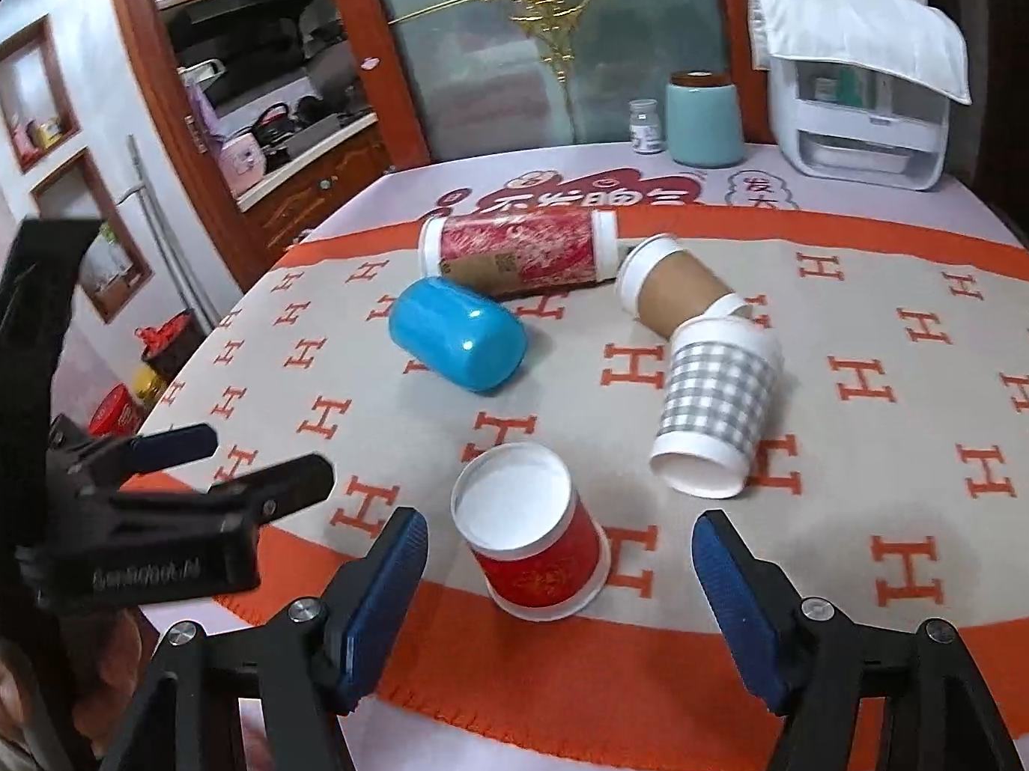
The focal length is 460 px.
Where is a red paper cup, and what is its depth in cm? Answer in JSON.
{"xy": [541, 552], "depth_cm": 18.7}
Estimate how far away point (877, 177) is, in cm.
49.0
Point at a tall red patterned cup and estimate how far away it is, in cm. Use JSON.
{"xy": [499, 255], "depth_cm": 38.0}
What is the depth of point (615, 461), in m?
0.290
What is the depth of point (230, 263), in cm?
118.2
